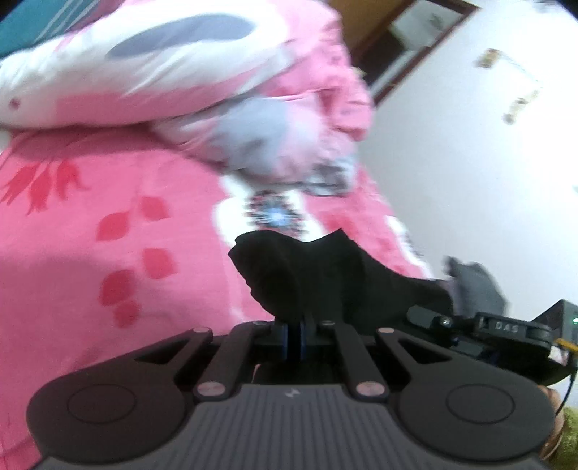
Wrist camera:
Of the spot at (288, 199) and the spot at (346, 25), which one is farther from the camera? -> The spot at (346, 25).
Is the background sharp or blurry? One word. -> Blurry
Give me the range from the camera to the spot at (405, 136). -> 169.9 centimeters.
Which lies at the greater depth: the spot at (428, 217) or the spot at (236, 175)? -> The spot at (428, 217).
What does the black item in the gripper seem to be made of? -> Soft fabric
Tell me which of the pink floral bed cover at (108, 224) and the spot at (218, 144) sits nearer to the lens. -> The pink floral bed cover at (108, 224).
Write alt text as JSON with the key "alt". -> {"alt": "A black gripper holding a dark cloth over a bed with a pink patterned cover"}
